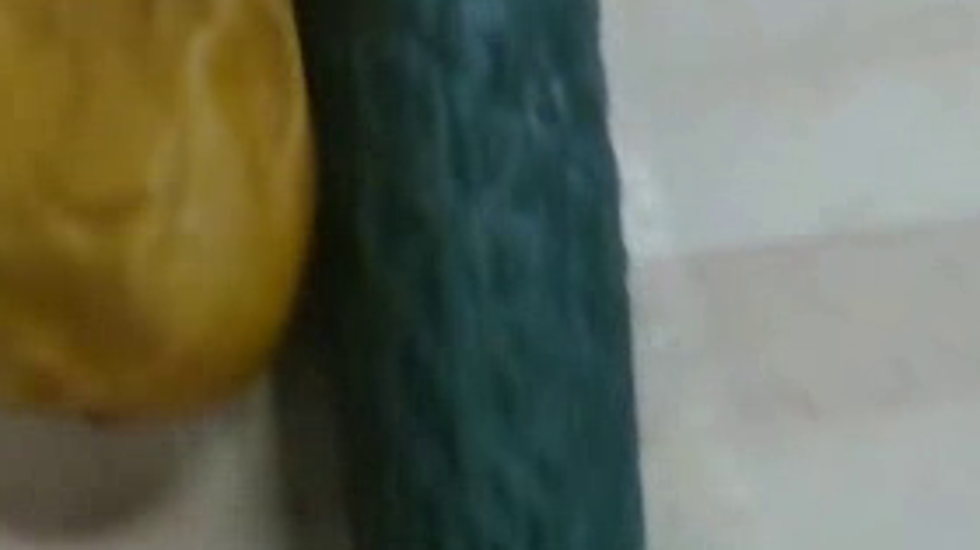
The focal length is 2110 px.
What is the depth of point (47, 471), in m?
0.28
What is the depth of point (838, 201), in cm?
28.8
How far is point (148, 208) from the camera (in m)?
0.24
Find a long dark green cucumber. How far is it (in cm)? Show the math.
Position in the image: (474, 313)
Opposite edges: (349, 459), (635, 430)
Span in the image = √((635 - 349)² + (459 - 430)²) = 287 px
Actual span ≈ 3.4 cm
Depth = focal length × actual span / span in the image = 2110 × 3.4 / 287 = 25.0 cm
